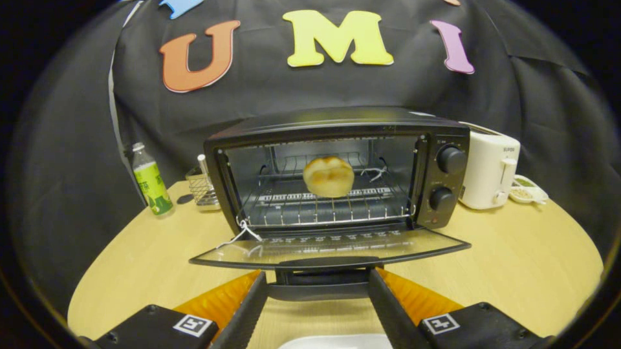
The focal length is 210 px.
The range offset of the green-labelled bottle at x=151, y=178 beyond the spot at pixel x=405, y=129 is 15.7 cm.
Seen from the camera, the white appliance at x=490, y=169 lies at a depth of 26.9 cm.
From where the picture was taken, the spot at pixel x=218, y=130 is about 60.0 cm away.
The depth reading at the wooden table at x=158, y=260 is 26.3 cm.
